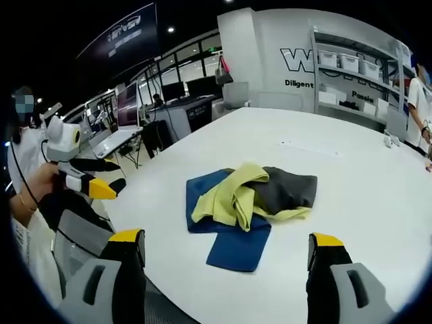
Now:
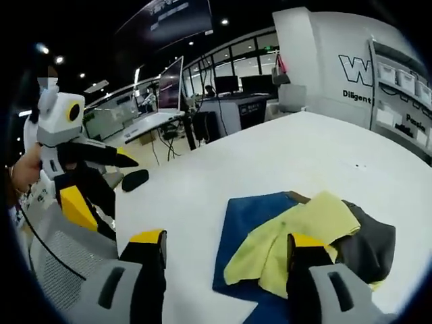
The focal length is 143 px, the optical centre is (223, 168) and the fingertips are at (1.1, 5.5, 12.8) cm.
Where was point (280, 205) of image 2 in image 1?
[220, 177]
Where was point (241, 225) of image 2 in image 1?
[197, 192]
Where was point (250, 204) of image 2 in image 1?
[201, 180]
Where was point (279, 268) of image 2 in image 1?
[223, 207]
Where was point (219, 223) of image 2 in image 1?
[183, 194]
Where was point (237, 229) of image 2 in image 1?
[195, 195]
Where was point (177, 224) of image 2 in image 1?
[155, 209]
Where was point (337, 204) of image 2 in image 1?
[252, 167]
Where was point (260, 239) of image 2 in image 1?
[208, 194]
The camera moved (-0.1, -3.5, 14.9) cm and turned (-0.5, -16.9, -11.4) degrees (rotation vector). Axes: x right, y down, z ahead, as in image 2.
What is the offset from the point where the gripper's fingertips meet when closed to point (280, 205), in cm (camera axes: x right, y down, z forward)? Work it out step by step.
Match in image 1: (220, 177)
Lens distortion: too large to triangulate
Depth ≈ 23.3 cm
Right of the camera ≈ 10.1 cm
Down from the camera ≈ 6.5 cm
From the fingertips = (right, down, depth) − fingertips = (10.1, 6.5, 23.3) − (1.1, 5.5, 12.8) = (9.0, 1.0, 10.5) cm
Between the fingers? no
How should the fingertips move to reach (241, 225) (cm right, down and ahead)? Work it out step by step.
Match in image 1: (197, 192)
Lens distortion: too large to triangulate
Depth ≈ 20.6 cm
Right of the camera ≈ 2.7 cm
Down from the camera ≈ 8.6 cm
From the fingertips = (right, down, depth) − fingertips = (2.7, 8.6, 20.6) − (1.1, 5.5, 12.8) = (1.6, 3.1, 7.8) cm
Between the fingers? no
